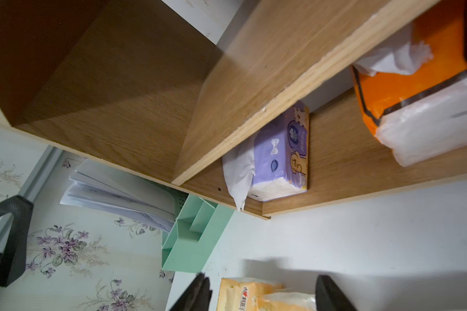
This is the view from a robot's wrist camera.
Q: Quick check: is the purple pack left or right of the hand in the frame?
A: Right
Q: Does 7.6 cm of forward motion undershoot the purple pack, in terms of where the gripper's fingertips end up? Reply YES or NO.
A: YES
